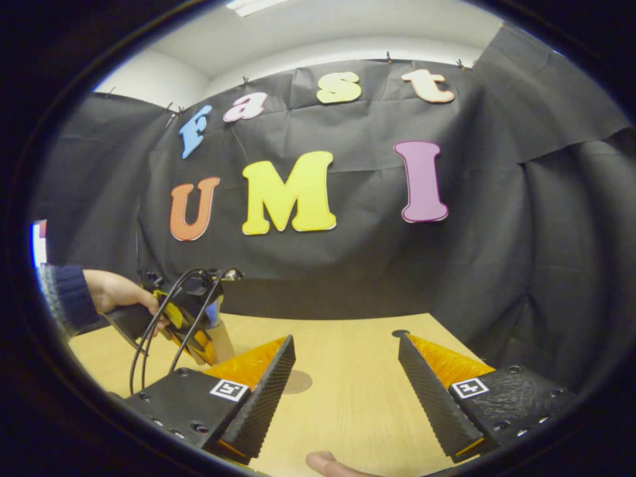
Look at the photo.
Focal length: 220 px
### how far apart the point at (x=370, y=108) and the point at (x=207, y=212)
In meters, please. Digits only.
0.857

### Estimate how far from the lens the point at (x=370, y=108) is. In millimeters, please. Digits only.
703

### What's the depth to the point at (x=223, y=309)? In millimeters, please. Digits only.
829

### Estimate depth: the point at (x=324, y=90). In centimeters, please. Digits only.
76.1

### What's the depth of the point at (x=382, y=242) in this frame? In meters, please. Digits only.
0.658

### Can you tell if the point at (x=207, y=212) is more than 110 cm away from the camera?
no

